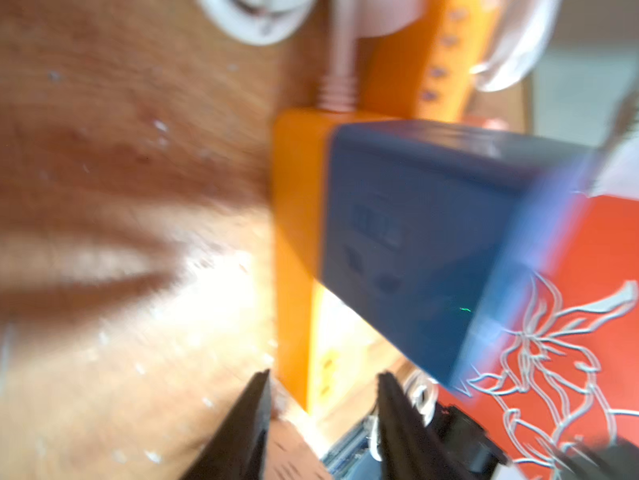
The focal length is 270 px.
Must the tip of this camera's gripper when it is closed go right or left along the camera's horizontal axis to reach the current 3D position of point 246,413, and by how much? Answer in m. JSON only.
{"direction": "left", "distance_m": 0.021}

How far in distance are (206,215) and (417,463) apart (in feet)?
0.305

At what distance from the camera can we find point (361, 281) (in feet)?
0.293

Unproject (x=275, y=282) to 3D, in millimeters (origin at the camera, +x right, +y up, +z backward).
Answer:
(-23, -20, -140)

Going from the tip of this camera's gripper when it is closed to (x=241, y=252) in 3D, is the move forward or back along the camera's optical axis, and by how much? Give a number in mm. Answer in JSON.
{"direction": "forward", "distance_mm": 21}

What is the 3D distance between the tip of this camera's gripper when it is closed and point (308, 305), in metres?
0.032

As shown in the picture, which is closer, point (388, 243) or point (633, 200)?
point (388, 243)

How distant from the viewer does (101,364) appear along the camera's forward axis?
9.4cm

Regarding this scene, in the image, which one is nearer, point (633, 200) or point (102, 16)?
point (102, 16)

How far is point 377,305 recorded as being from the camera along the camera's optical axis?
0.086 meters

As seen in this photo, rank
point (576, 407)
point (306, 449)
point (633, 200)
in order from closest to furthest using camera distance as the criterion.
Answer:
point (306, 449) < point (633, 200) < point (576, 407)

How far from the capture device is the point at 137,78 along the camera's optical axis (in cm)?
7.0

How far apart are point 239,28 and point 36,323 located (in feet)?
0.325

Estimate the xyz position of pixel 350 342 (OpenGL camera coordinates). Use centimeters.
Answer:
(1.8, -5.5, -15.7)

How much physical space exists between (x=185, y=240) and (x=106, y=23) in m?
0.060

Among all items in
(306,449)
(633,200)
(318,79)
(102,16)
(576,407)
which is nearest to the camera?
(102,16)

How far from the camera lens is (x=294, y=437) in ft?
0.604

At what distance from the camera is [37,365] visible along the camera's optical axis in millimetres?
80

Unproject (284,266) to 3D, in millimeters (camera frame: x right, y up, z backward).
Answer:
(-16, -11, -128)

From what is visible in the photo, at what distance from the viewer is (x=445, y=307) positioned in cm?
6.9

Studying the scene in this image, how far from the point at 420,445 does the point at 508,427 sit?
826 mm

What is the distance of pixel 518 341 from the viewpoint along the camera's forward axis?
0.637 m

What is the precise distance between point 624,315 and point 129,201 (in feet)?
2.602

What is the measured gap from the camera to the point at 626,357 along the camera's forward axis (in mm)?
521

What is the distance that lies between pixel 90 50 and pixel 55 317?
0.227 feet

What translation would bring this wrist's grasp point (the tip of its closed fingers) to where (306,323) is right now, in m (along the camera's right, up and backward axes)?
(-0.006, 0.012, -0.030)

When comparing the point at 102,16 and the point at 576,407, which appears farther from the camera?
the point at 576,407
